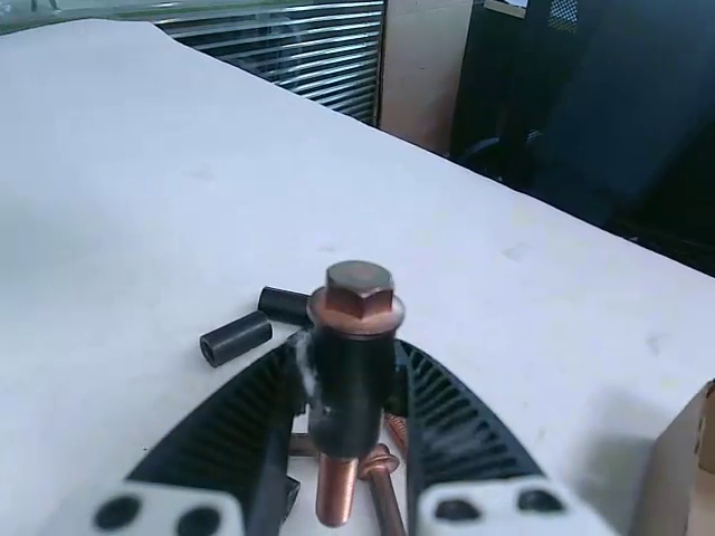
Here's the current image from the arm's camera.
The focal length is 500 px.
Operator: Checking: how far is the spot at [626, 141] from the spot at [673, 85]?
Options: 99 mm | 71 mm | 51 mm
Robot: 71 mm
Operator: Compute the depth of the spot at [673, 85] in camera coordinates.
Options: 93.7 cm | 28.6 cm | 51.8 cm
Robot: 51.8 cm
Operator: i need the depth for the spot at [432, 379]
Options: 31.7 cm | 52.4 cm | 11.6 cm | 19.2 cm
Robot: 11.6 cm
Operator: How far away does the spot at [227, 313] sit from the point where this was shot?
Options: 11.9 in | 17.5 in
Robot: 11.9 in
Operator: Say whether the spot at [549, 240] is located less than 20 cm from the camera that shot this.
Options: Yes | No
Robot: No
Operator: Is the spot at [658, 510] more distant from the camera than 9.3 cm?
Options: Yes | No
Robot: Yes
